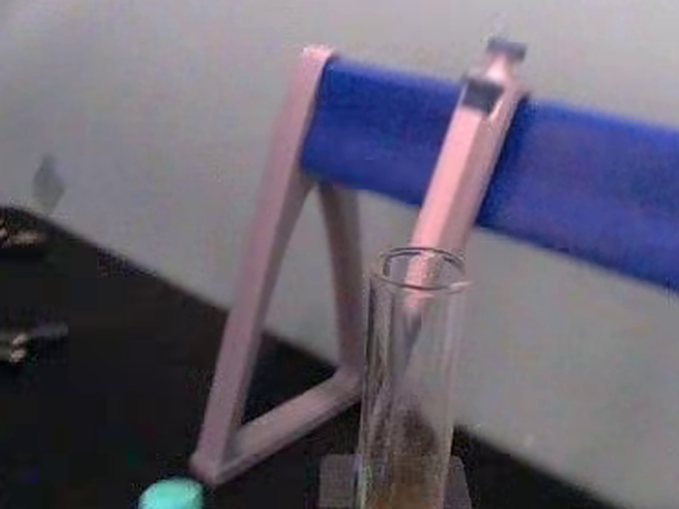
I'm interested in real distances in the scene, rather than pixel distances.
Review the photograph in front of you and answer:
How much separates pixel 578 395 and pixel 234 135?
1.184 ft

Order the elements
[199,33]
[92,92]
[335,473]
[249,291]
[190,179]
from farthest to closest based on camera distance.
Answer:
[92,92]
[190,179]
[199,33]
[249,291]
[335,473]

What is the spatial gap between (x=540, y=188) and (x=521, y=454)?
25.8cm

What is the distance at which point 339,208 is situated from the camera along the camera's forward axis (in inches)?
18.82

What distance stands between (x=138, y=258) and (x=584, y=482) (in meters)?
0.501

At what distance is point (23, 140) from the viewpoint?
871mm

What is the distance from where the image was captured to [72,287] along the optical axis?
0.711 meters

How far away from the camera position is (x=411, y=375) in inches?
4.65

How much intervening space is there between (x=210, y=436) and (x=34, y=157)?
0.539 m

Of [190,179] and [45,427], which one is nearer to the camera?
[45,427]

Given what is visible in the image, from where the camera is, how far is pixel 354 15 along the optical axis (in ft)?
1.745

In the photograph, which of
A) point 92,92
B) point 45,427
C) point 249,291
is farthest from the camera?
point 92,92

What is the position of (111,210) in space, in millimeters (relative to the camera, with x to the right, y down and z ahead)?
(-247, -48, 792)

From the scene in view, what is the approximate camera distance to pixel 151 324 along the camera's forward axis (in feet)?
2.162

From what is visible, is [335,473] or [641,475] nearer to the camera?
[335,473]

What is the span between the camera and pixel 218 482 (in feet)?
1.530

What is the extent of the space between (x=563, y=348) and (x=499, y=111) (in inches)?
8.50

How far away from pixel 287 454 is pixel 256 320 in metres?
0.114

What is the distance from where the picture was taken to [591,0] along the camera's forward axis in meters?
0.420

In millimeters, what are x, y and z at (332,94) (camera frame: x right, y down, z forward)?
(-4, -93, 419)

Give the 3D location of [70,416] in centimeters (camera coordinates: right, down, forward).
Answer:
(-19.0, 11.5, 51.8)

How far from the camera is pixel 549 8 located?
437mm

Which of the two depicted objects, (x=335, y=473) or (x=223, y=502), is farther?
(x=223, y=502)
